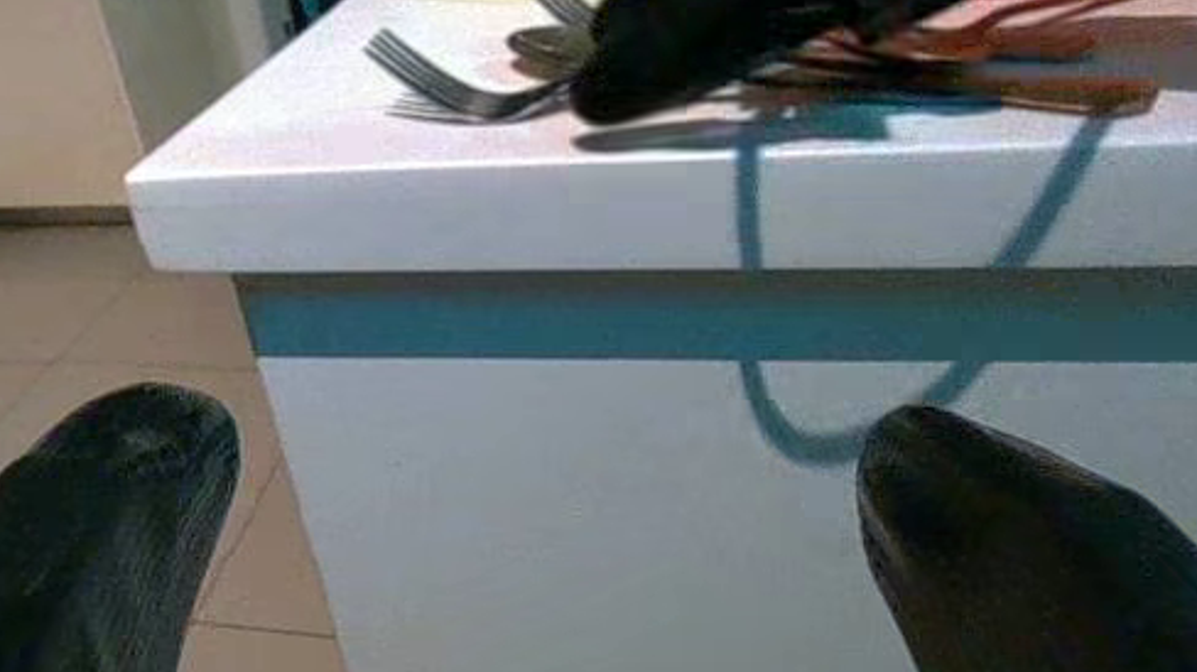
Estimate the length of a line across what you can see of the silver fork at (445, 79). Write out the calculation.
Real size ≈ 5.8 cm
Endpoints: (370, 58), (540, 107)
Size in the image = √((540 − 370)² + (107 − 58)²) = 177 px
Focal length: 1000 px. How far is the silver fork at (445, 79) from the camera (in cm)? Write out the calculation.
Distance from the camera = focal length × real size ÷ size in the image = 1000 × 5.8 ÷ 177 = 32.8 cm
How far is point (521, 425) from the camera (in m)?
0.34
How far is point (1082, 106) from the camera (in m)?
0.25
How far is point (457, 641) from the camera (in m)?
0.42
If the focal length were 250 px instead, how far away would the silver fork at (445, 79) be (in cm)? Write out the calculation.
Distance from the camera = focal length × real size ÷ size in the image = 250 × 5.8 ÷ 177 = 8.2 cm
